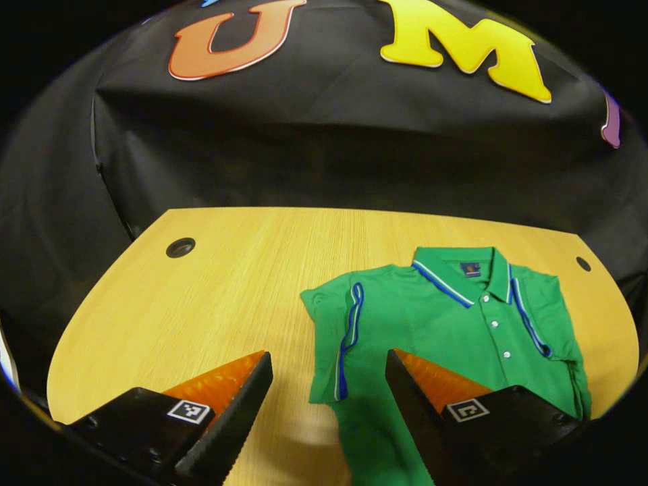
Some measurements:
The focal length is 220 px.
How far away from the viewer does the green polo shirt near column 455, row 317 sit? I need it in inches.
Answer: 7
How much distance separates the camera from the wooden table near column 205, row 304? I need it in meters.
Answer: 0.22
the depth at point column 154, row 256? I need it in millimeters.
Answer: 277
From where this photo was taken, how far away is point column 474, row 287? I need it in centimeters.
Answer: 22
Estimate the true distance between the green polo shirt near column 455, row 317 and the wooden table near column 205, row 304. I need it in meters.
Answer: 0.28
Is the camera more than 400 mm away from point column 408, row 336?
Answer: no
